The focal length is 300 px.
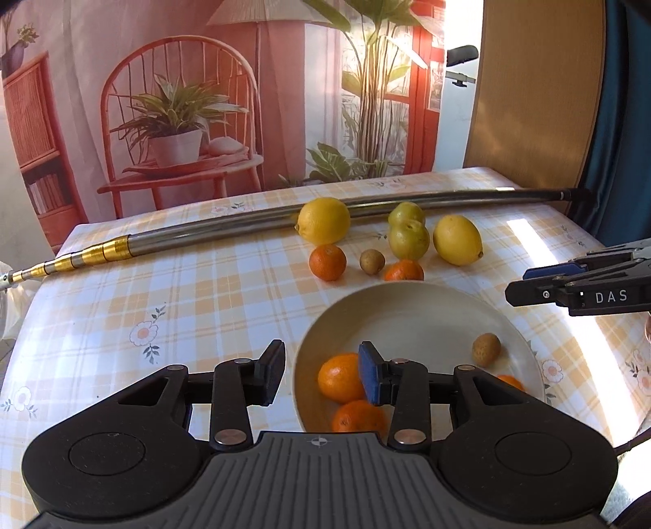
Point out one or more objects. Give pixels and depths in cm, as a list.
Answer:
- small brown fruit (485, 348): 21.7 cm
- checked tablecloth (183, 293): 30.0 cm
- white bowl (407, 301): 27.0 cm

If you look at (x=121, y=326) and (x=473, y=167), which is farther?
(x=473, y=167)

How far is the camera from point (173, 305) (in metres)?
0.28

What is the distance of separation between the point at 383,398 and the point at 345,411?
76mm

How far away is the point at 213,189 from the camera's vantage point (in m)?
0.75

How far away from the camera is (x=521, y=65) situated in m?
0.46

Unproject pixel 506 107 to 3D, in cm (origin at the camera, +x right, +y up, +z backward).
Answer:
(44.5, 39.8, -54.5)

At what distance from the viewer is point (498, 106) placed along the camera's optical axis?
55.5cm

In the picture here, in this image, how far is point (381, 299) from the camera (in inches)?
10.49

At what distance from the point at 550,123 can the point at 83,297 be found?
0.94 metres

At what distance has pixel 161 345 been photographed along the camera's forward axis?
0.25 metres

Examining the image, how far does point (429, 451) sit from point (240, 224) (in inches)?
13.78

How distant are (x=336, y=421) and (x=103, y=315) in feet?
0.88

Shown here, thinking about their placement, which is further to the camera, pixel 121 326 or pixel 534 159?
pixel 534 159

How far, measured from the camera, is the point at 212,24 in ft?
1.56

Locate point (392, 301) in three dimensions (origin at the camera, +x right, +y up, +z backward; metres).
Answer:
(0.065, -0.025, -0.268)

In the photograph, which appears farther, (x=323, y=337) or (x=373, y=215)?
(x=373, y=215)

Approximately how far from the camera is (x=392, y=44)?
589mm
